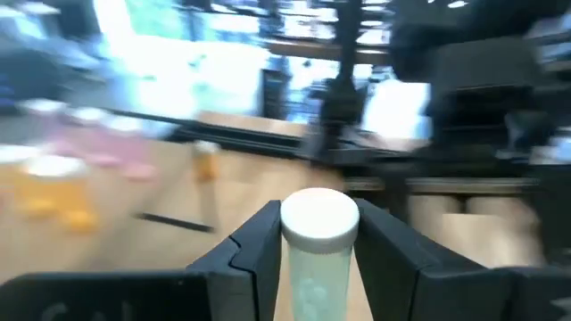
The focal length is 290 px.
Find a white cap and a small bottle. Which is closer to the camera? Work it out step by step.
White cap: at (319, 210), depth ≈ 9.5 cm
Small bottle: at (58, 174), depth ≈ 20.4 cm
Comparison: 9.5 < 20.4
Closer to the camera: white cap
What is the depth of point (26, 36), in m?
2.688
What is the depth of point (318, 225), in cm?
9.1
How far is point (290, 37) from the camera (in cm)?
192.5
